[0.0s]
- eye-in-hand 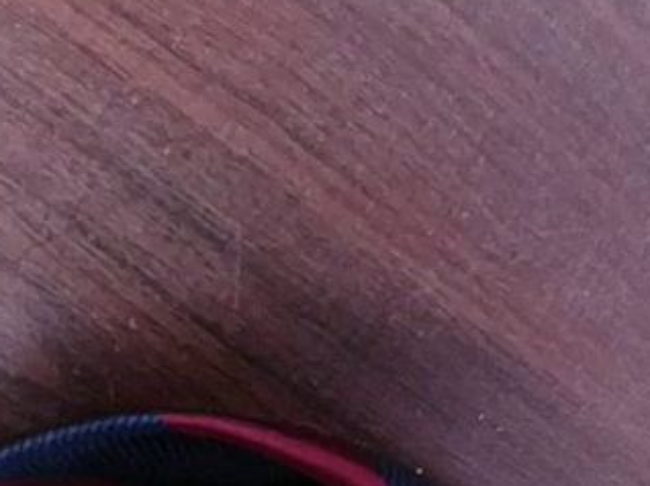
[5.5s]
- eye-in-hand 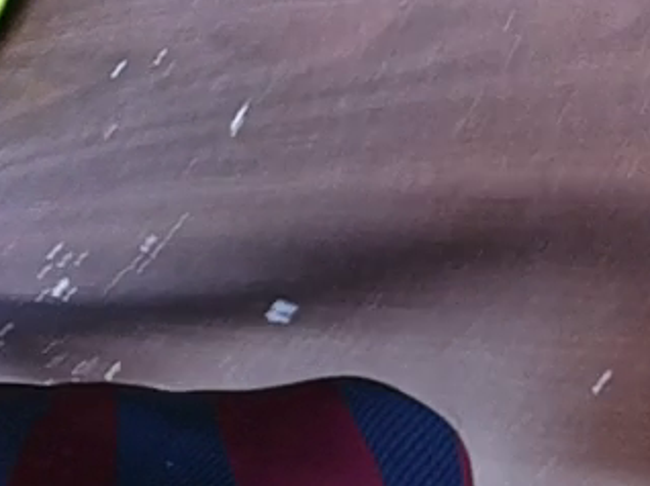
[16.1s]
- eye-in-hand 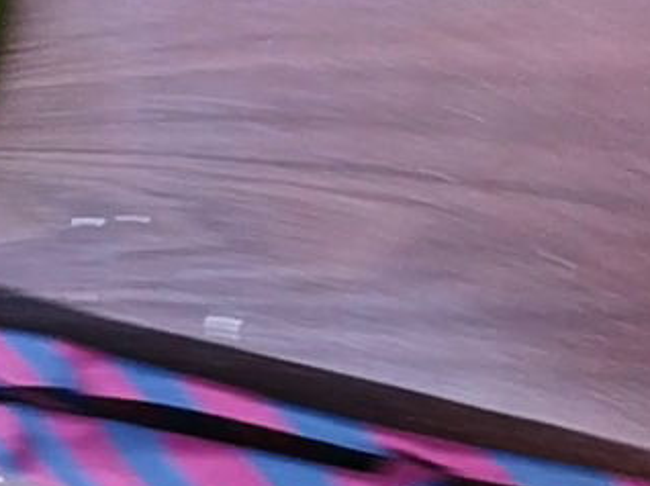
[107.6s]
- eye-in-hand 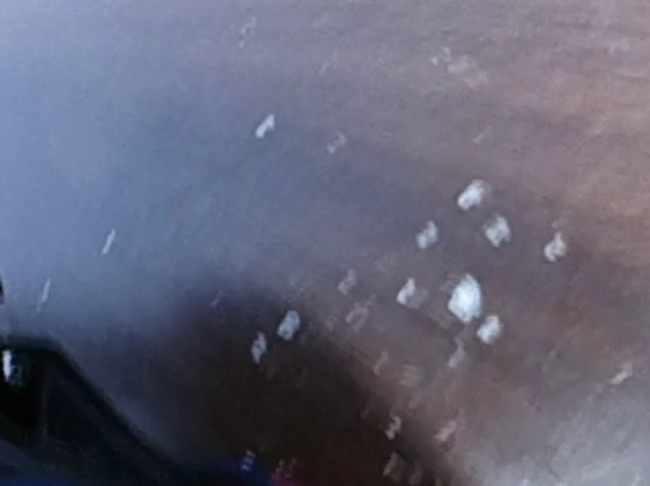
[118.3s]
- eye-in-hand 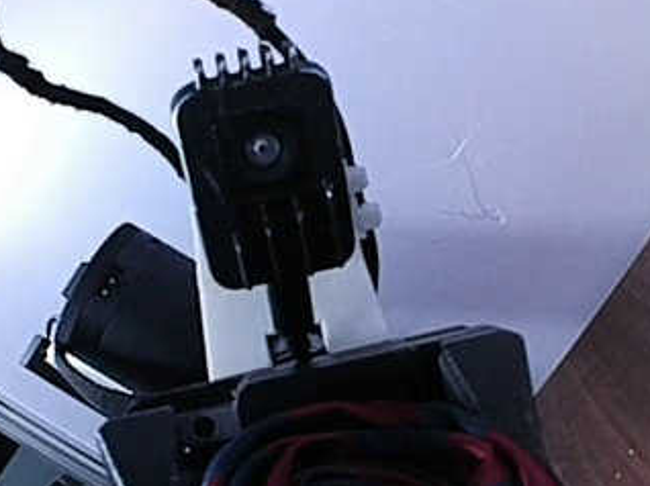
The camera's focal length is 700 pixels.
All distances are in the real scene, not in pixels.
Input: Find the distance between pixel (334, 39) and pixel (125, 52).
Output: 21.5 cm
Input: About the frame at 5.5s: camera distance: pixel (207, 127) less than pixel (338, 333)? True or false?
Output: false
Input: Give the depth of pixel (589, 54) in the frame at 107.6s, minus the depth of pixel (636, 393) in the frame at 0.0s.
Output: -5.4 cm
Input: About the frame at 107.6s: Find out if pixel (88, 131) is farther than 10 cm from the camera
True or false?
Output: true
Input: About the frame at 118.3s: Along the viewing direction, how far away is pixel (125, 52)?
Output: 68.8 cm
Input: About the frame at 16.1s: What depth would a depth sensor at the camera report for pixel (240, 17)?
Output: 20.2 cm
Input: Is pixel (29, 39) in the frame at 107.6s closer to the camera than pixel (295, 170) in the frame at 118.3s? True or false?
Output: false
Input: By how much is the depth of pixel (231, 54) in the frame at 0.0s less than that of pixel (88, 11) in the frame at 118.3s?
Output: 55.8 cm
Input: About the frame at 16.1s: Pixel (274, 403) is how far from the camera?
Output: 18.4 cm
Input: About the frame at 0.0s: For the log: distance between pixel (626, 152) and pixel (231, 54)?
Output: 8.6 cm
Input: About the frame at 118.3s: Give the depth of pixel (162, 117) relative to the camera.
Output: 70.0 cm
